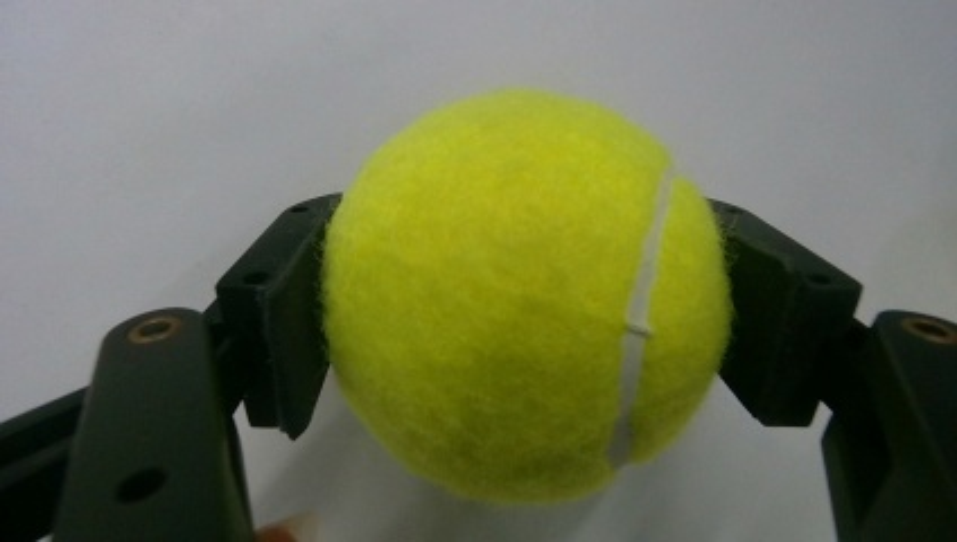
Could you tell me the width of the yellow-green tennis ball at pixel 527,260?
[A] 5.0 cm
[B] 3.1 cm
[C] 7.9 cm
[A] 5.0 cm
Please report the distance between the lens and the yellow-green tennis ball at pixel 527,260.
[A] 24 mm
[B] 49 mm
[B] 49 mm
